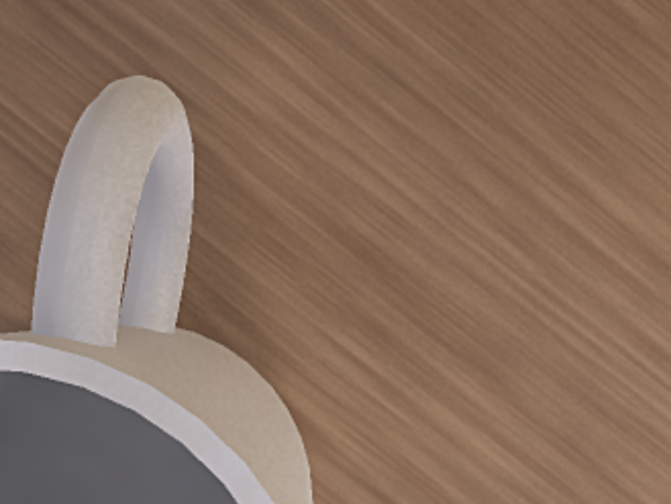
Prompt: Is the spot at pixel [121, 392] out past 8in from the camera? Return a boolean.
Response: False

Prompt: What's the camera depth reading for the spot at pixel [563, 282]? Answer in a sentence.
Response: It's about 8.7in away.

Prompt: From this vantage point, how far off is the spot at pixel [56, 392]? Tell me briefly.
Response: Maybe 8.3in.

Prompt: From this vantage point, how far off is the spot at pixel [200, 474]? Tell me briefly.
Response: About 8.3in.

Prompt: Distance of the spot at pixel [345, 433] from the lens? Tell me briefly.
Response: About 8.5in.

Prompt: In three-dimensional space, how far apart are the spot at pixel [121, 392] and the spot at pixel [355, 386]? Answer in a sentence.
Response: It comes to 4.5in.

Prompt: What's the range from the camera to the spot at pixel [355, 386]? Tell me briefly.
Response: Roughly 8.6in from the viewpoint.

